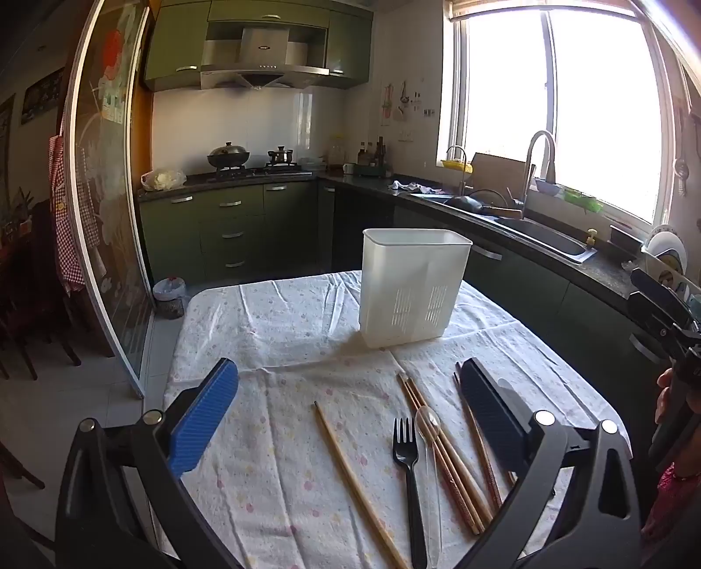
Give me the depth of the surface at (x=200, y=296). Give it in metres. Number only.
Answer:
0.472
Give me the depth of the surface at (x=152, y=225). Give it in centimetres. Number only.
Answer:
138.4
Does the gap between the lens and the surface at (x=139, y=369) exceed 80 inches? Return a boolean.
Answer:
false
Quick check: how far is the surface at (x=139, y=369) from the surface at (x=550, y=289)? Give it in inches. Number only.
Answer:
67.2
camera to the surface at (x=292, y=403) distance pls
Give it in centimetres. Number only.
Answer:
28.5
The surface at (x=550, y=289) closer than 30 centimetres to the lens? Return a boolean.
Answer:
false
